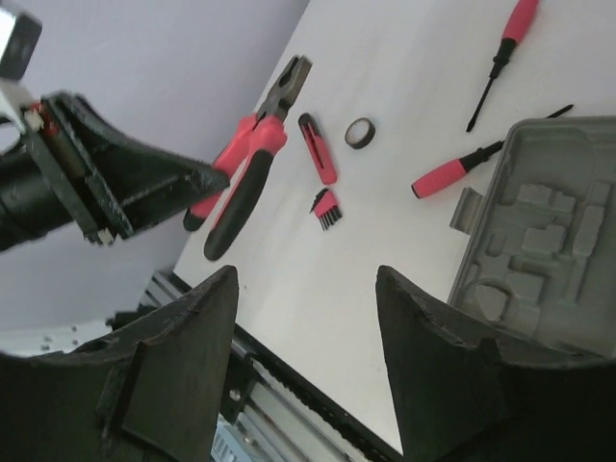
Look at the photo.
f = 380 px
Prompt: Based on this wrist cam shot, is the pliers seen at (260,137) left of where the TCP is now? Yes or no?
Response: yes

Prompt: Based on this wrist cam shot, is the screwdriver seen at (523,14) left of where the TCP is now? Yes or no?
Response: no

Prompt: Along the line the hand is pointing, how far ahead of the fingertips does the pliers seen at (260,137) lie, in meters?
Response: 0.13 meters

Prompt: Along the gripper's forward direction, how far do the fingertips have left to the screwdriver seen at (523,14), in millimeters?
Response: 347 millimeters

